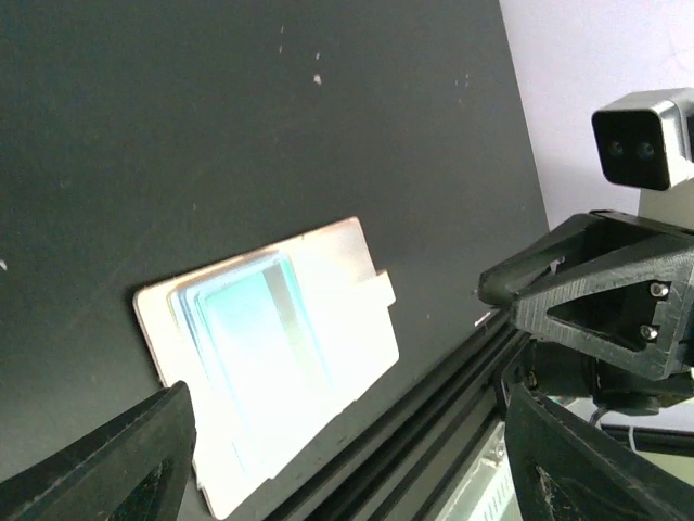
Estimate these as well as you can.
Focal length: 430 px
<question>Relative to the camera, is the surface at x=163, y=279 nearer than the surface at x=74, y=223?</question>
<answer>No.</answer>
<question>Along the viewing direction, how far away is the surface at x=592, y=270?</question>
<answer>As far as I can tell, the surface at x=592, y=270 is 18.9 centimeters from the camera.</answer>
<question>Judging from the image, how far is the surface at x=197, y=268 from the surface at x=592, y=270?</question>
<answer>The direct distance between the surface at x=197, y=268 and the surface at x=592, y=270 works out to 17.9 centimeters.</answer>
<question>Where along the depth axis is the surface at x=594, y=382, counting from the camera?</question>
<answer>The z-distance from the camera to the surface at x=594, y=382 is 42.7 centimeters.</answer>
<question>Is the surface at x=197, y=268 farther from the camera than the surface at x=364, y=477?</question>
<answer>No.</answer>
<question>What is the depth value of the surface at x=234, y=433?</question>
<answer>The depth at the surface at x=234, y=433 is 18.6 centimeters.</answer>
